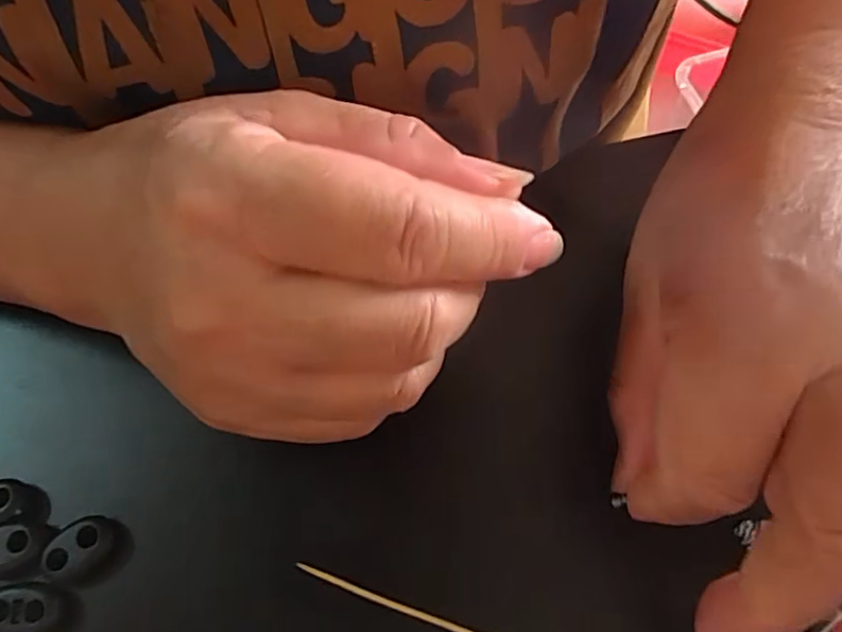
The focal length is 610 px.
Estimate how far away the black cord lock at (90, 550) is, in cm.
18.0
